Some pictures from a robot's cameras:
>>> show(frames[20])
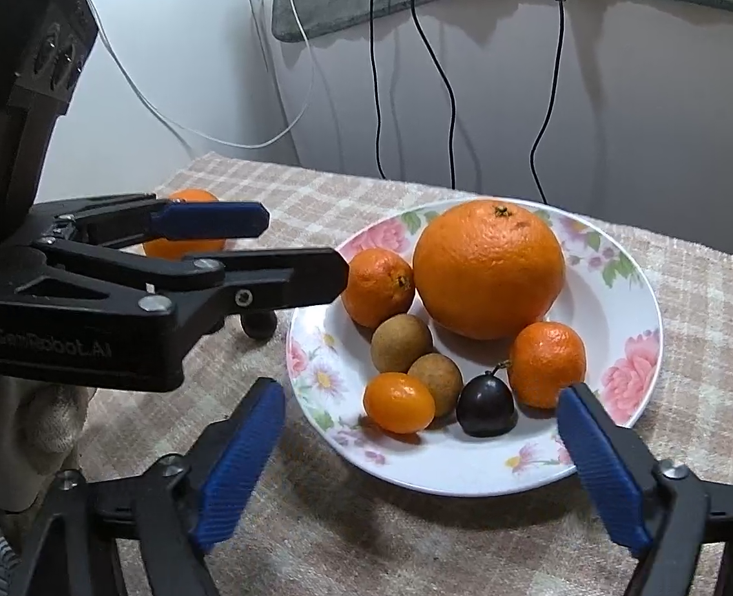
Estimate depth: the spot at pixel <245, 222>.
Approximately 0.189 metres
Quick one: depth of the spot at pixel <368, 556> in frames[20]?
Approximately 0.138 metres
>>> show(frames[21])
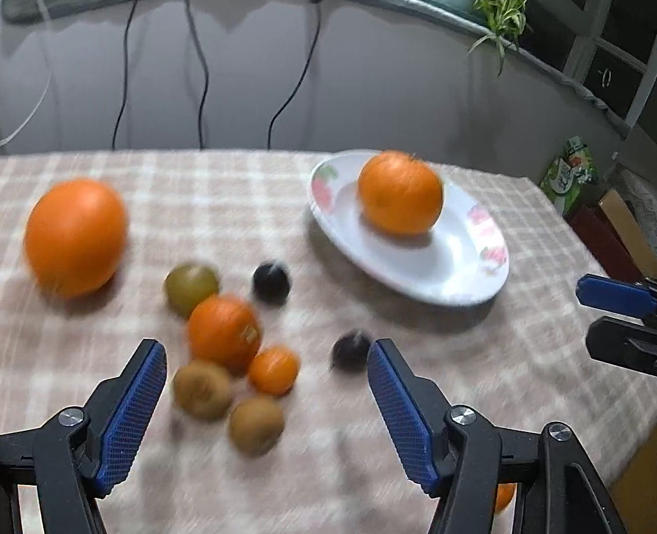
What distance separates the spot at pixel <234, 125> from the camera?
Approximately 0.500 metres
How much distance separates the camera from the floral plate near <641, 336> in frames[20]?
Approximately 0.147 metres
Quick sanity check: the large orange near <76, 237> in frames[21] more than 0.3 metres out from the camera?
No
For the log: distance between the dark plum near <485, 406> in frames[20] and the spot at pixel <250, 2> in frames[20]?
Approximately 0.652 metres
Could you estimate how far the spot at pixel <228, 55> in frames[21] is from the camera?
Approximately 0.415 metres
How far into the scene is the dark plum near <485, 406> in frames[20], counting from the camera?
Approximately 0.154 metres
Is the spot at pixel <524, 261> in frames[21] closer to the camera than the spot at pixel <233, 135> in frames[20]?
Yes
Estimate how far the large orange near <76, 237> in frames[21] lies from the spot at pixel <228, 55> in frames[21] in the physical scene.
Approximately 0.379 metres
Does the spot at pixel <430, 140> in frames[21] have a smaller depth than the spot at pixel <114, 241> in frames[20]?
No
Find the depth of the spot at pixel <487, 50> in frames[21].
Approximately 0.520 metres
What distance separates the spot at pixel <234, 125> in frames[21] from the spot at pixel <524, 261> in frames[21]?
Approximately 0.438 metres
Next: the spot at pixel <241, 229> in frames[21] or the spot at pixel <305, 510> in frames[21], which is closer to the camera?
The spot at pixel <305, 510> in frames[21]
